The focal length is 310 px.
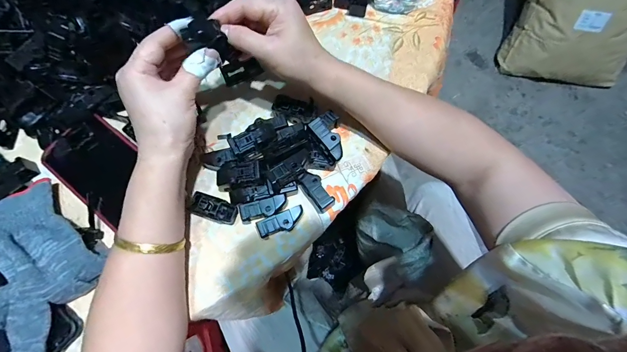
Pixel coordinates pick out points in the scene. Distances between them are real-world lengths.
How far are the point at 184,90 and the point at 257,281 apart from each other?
0.195 metres

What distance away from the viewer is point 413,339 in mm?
289

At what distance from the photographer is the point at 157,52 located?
0.261 metres

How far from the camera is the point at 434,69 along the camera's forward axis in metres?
0.393

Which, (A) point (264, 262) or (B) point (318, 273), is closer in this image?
(A) point (264, 262)

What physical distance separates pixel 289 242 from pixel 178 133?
150 millimetres

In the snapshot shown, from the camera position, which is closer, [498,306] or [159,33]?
[159,33]

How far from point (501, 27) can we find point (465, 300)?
1513mm

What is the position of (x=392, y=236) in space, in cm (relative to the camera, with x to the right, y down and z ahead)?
(16.4, 12.7, 64.7)

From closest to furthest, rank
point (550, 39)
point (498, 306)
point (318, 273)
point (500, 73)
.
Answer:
point (498, 306) < point (318, 273) < point (550, 39) < point (500, 73)

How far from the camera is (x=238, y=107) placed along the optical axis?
1.207 feet

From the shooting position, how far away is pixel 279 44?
0.277 meters

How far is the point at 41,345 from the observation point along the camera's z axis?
0.903ft

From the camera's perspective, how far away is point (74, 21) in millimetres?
345

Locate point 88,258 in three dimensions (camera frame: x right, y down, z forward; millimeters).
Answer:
(-212, 78, 292)

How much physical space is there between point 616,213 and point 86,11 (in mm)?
1734

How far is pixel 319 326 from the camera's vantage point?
52.5 centimetres

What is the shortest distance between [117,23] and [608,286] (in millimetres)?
510

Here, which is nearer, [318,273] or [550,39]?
[318,273]

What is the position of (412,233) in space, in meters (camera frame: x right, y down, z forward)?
(0.200, 0.115, 0.625)

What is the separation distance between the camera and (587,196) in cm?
123.6

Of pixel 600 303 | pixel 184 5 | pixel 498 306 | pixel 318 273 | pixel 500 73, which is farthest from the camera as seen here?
pixel 500 73

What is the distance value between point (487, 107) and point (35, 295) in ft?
4.846
